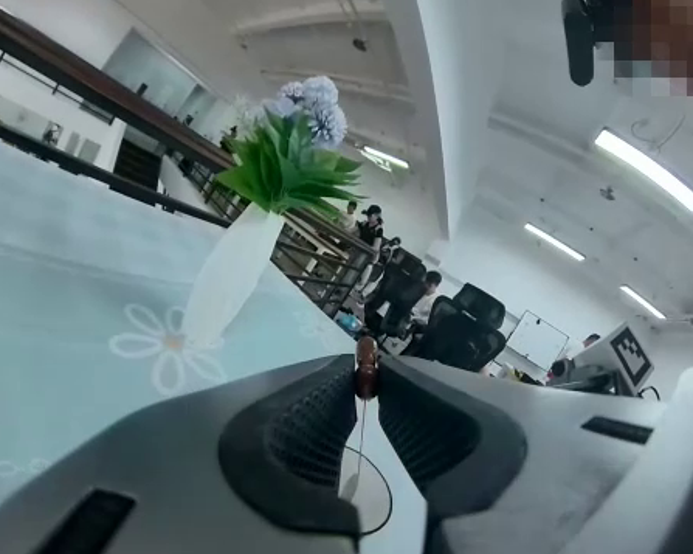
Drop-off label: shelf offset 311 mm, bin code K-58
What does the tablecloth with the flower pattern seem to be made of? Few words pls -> fabric or soft plastic
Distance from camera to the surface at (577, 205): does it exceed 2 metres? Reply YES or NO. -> YES
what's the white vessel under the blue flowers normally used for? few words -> holding flowers
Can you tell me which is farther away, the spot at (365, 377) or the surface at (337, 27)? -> the surface at (337, 27)
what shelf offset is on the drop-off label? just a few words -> 311 mm
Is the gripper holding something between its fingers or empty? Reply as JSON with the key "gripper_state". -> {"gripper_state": "holding something"}
